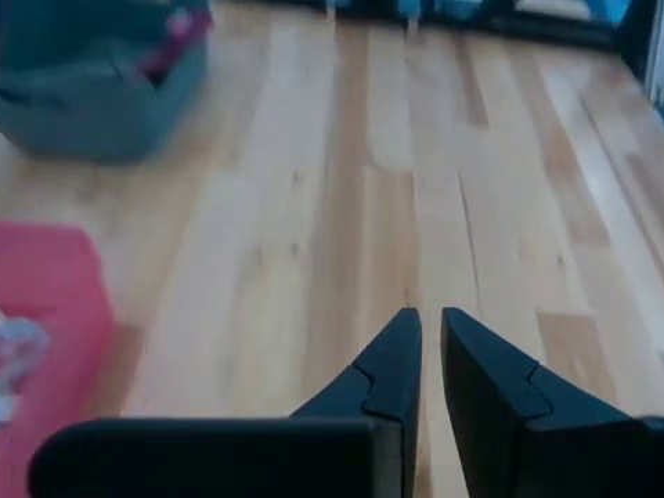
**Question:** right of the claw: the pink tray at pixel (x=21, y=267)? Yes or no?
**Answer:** No

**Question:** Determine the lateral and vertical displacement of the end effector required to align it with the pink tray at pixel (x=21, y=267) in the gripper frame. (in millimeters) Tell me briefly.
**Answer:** You'd move 222 millimeters to the left and 38 millimeters down.

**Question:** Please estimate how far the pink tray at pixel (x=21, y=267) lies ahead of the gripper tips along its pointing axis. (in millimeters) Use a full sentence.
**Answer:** The pink tray at pixel (x=21, y=267) lies ahead of the gripper tips, along the gripper axis, by 137 millimeters.

